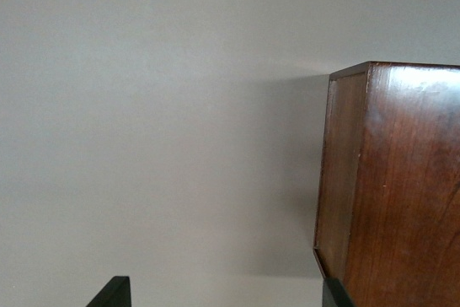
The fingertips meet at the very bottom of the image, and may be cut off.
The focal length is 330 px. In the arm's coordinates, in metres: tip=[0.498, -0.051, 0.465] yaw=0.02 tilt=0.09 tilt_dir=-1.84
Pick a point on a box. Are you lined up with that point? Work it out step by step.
Box: at (421, 192)
Spot straight below the gripper: (248, 161)
Error right in the picture ≈ 0.227 m
Error up in the picture ≈ -0.013 m
Picture right, in the arm's axes = (cos(yaw), sin(yaw)) = (cos(0.02), sin(0.02)) = (1.000, 0.020)
Picture up, in the arm's axes = (-sin(yaw), cos(yaw)) = (-0.020, 1.000)
Move = error right × picture right + error up × picture up = 0.227 × (1.000, 0.020) + (-0.013) × (-0.020, 1.000) = (0.227, -0.008) m
Goal = tip + move = (0.498, -0.051) + (0.227, -0.008) = (0.725, -0.059) m
Length of the move = √(0.227² + (-0.008)²) = 0.227 m
Lined up (within 0.02 m)? 0.227 ≥ 0.02, so no
